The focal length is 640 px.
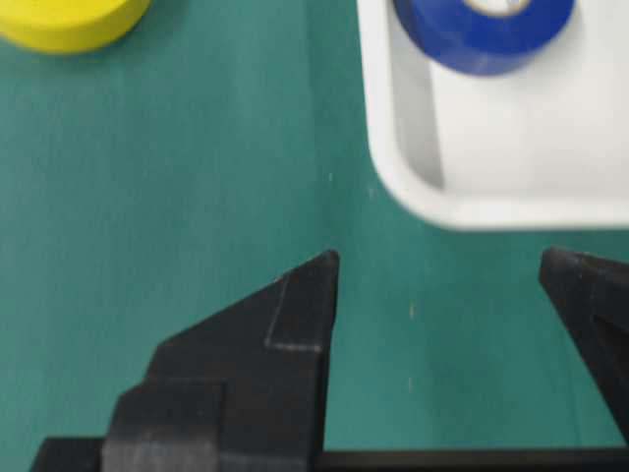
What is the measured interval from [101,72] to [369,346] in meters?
0.153

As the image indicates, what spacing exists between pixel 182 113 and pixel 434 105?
108 millimetres

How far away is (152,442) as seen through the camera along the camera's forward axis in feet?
0.256

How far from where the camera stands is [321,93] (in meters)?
0.272

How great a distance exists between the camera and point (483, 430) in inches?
9.83

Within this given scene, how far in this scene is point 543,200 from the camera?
232mm

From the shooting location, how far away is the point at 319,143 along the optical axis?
26.6cm

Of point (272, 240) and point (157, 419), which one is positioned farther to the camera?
point (272, 240)

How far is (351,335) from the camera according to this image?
0.249m

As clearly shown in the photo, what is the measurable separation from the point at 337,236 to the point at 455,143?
0.223 ft

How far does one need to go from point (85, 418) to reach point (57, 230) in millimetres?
70

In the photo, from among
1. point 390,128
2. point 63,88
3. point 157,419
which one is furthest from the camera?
point 63,88

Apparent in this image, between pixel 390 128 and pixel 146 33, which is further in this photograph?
pixel 146 33

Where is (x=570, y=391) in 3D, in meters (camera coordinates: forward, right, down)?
(0.261, 0.106, 0.060)

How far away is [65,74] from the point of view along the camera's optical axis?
254 millimetres

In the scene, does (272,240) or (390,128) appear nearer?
(390,128)

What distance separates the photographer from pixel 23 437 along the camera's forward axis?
220mm

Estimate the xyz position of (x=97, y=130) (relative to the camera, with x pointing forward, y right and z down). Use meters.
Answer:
(0.251, -0.083, -0.045)

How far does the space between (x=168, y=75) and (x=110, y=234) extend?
0.070 m

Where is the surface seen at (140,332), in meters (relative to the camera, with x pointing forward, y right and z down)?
(0.236, -0.063, 0.032)

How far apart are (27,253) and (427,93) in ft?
0.575

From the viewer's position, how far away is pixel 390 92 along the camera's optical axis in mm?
227

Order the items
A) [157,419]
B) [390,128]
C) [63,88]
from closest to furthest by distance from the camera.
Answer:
1. [157,419]
2. [390,128]
3. [63,88]
